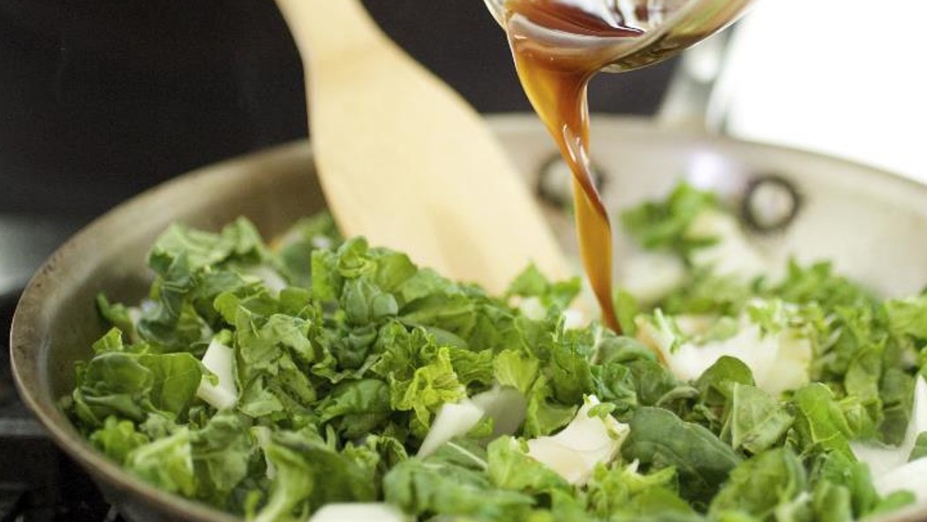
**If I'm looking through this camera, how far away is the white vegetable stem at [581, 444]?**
Approx. 629 millimetres

